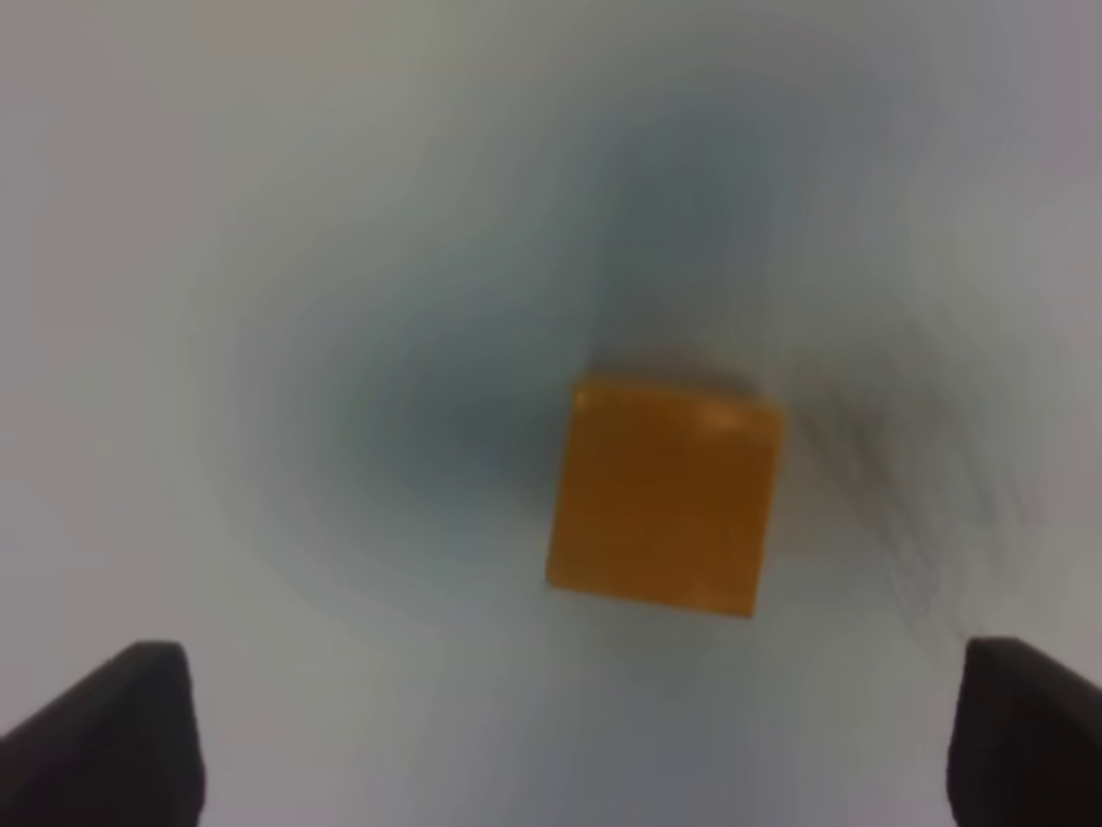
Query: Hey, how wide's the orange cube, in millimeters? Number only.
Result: 43
